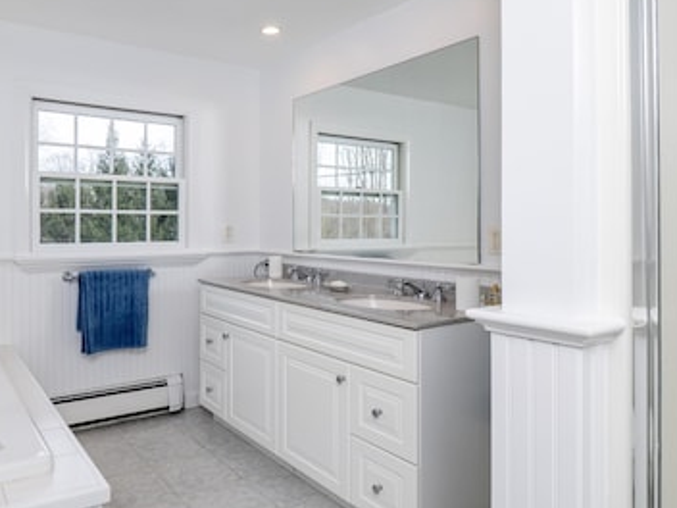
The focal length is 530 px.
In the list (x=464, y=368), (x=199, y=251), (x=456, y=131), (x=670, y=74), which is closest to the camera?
(x=670, y=74)

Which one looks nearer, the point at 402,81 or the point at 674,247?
the point at 674,247

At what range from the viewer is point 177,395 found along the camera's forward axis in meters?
3.33

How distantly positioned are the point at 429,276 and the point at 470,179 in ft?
1.65

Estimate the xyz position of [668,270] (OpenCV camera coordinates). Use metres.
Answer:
(0.55, 0.02, 1.00)

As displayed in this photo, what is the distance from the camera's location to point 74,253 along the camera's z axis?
289cm

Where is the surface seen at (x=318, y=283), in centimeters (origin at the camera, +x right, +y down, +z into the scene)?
(-14, 16, 311)

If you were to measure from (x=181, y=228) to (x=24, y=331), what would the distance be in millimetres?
1130

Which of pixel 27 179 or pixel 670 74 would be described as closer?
pixel 670 74

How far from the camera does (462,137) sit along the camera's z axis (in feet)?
8.14

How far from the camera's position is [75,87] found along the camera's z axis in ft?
9.31

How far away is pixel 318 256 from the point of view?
10.6 feet

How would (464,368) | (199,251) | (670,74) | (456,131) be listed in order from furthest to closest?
(199,251)
(456,131)
(464,368)
(670,74)

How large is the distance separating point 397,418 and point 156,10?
7.31ft

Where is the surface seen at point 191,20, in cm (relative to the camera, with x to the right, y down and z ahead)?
(-80, -126, 267)

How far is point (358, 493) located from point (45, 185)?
232 cm

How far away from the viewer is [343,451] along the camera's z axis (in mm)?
2228

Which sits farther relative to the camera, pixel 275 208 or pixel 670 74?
pixel 275 208

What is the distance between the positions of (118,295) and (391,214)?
1.63 m

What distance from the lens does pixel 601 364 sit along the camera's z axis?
1.00 metres

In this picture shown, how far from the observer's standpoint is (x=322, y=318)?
2329mm

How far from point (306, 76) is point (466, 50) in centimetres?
117

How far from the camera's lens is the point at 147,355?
10.6 feet
